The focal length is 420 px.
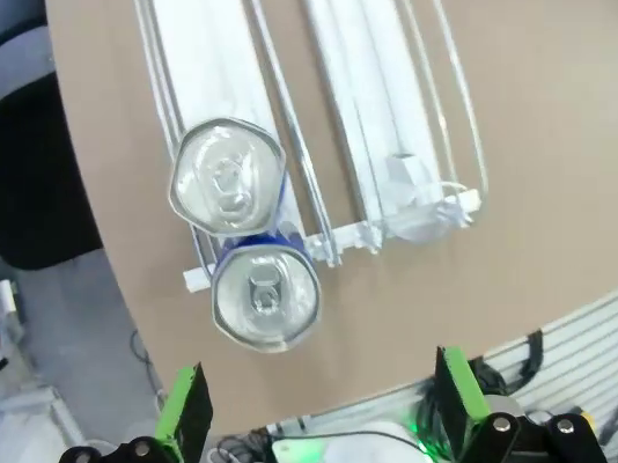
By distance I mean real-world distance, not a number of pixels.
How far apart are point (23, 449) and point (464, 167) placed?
1.52 m

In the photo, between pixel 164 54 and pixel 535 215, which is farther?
pixel 535 215

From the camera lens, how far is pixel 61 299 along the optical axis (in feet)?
3.94

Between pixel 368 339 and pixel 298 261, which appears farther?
pixel 368 339

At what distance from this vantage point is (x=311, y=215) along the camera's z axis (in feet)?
1.06

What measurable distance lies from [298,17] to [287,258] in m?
0.21

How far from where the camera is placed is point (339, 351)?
13.79 inches

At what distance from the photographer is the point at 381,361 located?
35.7 cm

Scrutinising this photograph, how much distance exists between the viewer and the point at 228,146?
17.3 centimetres

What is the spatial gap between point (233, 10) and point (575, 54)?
1.043 feet

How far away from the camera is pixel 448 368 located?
0.384 ft

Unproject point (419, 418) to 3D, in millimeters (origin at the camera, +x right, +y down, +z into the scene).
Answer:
(150, 251, 512)

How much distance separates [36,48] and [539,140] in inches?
55.23

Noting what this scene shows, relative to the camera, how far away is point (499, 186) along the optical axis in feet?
1.11

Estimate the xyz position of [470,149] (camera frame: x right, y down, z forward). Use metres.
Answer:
(0.135, -0.070, 0.330)

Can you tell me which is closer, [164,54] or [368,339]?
[164,54]

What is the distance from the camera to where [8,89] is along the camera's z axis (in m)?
1.07
